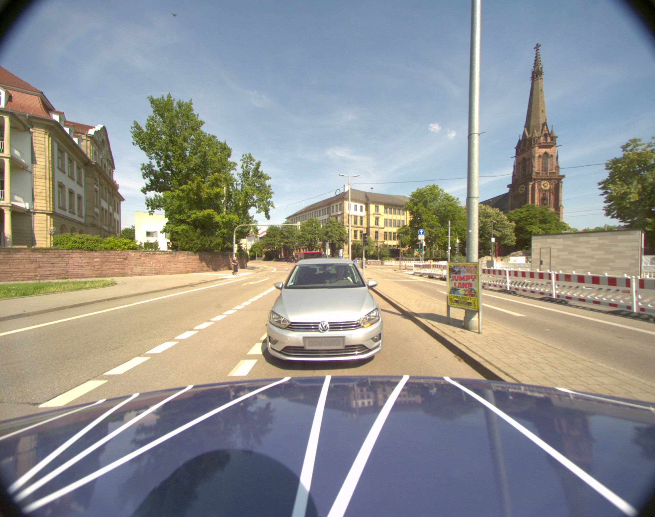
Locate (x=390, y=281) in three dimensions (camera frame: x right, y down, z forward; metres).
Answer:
(4.19, 1.41, 15.61)

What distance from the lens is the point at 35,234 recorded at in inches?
905

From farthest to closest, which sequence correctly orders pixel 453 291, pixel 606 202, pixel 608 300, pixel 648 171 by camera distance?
pixel 606 202
pixel 648 171
pixel 608 300
pixel 453 291

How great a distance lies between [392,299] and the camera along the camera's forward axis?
8450 mm

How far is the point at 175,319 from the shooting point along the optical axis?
263 inches

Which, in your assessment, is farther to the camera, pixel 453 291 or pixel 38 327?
pixel 38 327

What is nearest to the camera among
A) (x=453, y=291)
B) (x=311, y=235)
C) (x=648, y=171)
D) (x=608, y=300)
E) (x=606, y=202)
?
(x=453, y=291)

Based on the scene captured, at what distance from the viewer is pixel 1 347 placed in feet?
15.6

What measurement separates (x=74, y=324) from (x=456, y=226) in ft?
204

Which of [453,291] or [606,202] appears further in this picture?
[606,202]

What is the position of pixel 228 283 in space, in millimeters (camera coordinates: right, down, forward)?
(-7320, 1632, 16731)

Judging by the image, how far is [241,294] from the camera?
11.3 metres

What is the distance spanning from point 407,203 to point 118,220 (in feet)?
232

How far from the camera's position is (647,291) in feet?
19.2

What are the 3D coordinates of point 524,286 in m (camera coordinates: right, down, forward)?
(12.39, 1.61, 14.58)

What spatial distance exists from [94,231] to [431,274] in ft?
149

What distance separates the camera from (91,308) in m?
8.61

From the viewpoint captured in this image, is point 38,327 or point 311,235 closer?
point 38,327

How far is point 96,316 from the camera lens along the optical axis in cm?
729

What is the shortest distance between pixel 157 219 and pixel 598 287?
8831 cm

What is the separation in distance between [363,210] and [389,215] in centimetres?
941

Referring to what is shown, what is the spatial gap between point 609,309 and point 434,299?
464 centimetres

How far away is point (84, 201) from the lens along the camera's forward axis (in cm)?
3220
